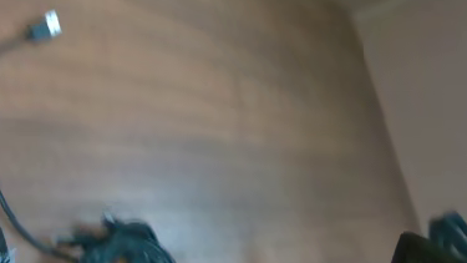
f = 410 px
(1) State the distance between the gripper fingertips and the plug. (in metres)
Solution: My estimate: 0.300 metres.
